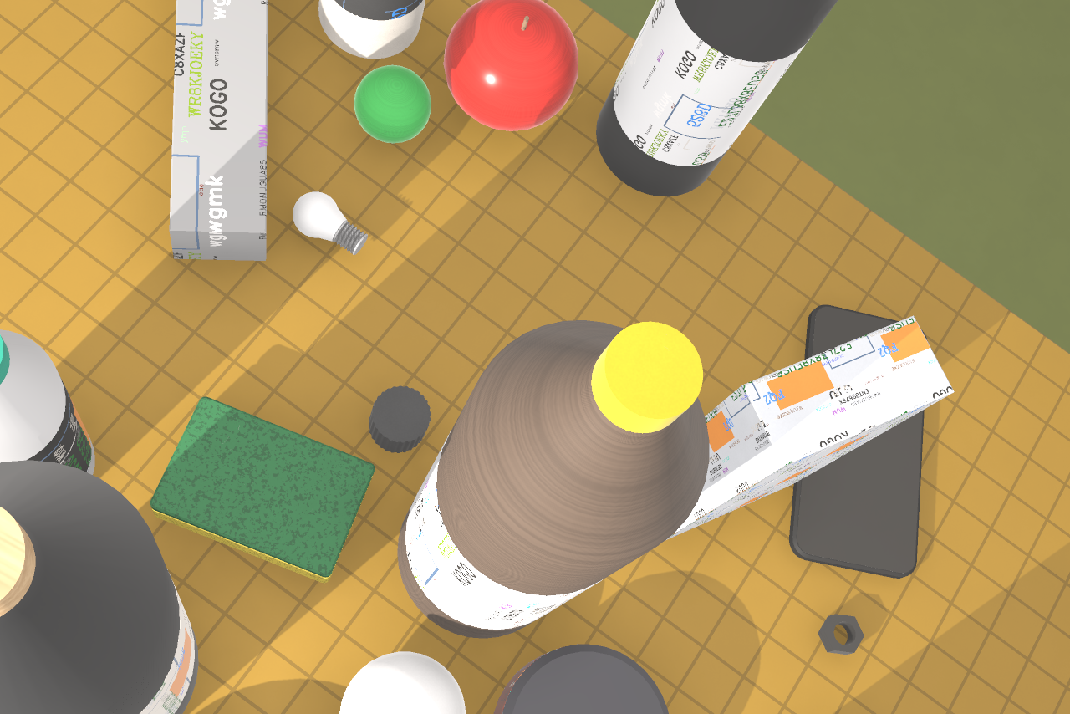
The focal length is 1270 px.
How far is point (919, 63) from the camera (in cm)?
171.7
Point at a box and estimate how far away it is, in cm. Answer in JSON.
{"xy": [814, 415], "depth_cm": 52.4}
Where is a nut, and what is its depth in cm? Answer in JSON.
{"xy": [850, 629], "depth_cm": 68.2}
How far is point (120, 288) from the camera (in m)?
0.67
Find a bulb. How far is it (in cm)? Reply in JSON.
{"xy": [326, 221], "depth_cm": 67.9}
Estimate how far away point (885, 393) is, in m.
0.53
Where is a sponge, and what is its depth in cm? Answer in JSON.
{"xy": [262, 489], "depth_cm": 62.3}
